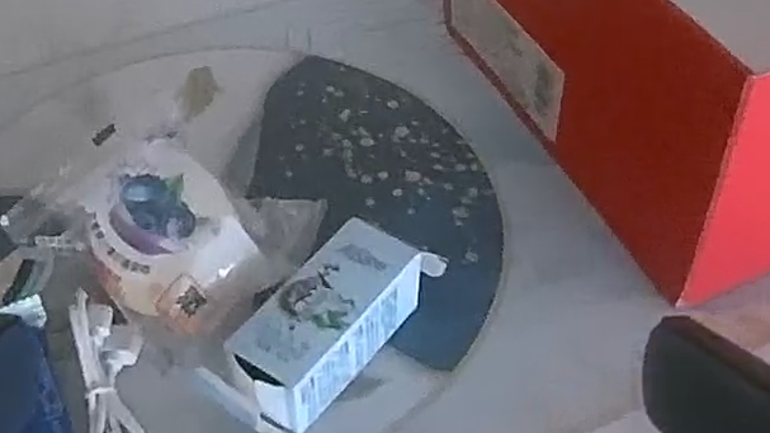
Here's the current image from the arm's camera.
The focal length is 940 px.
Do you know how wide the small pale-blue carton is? 38 mm
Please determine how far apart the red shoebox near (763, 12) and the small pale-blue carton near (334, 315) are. 312 mm
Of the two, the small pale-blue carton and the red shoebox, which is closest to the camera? the small pale-blue carton
